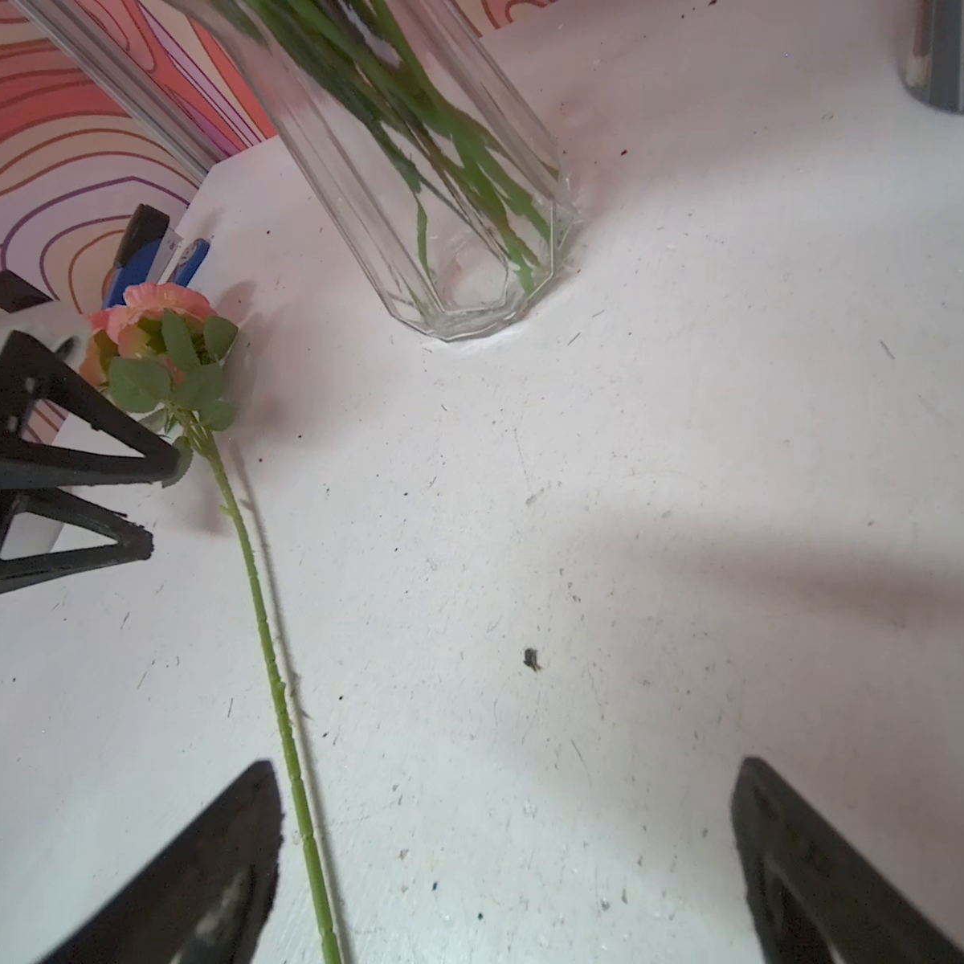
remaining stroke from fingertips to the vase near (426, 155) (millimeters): 188
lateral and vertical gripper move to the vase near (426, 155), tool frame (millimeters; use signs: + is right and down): -36, -100
